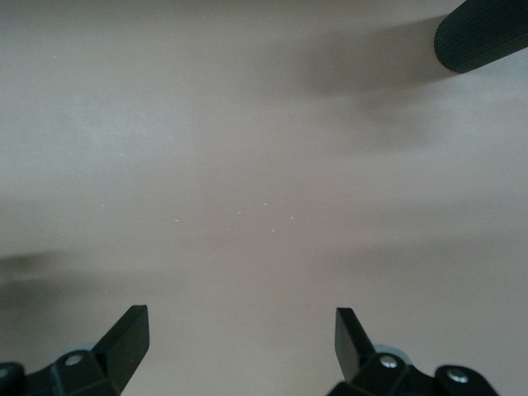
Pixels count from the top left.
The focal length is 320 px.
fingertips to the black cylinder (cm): 41.9
